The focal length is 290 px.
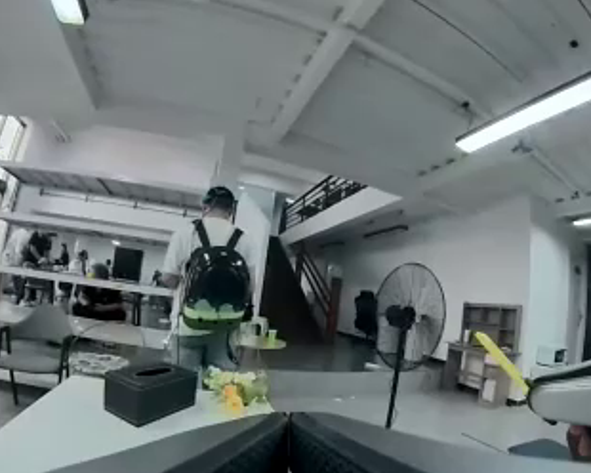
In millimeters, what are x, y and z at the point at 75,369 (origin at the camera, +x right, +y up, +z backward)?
(-1358, -775, -1380)

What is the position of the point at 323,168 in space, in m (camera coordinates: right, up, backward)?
(0.320, 0.790, -3.335)

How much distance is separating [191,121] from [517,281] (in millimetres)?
4371

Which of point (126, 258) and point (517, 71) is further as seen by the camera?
point (126, 258)

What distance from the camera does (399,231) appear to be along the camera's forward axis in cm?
533.9

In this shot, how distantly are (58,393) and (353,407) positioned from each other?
292.8 cm

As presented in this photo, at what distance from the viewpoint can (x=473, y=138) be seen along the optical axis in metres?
2.070

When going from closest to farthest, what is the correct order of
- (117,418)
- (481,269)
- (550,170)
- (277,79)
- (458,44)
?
(117,418) < (458,44) < (277,79) < (550,170) < (481,269)

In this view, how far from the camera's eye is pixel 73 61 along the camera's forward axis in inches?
72.35

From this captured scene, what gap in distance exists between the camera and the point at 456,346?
11.617 ft

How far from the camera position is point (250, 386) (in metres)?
0.714

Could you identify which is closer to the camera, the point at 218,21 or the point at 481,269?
the point at 218,21

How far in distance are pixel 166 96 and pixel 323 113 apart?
1.574 meters

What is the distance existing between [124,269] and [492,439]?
4.832m

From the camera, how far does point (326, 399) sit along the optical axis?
2894mm

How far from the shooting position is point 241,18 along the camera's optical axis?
177.2 centimetres

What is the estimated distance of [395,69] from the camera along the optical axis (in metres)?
2.071

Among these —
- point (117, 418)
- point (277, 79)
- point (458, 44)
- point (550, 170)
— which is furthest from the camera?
point (550, 170)

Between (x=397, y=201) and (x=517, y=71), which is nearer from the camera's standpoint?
(x=517, y=71)

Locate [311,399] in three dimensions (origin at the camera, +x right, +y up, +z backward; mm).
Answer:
(185, -1783, -2835)

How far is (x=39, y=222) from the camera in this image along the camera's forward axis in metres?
1.820

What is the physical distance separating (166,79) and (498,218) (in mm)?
4426

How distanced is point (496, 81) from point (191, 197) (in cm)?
264.8
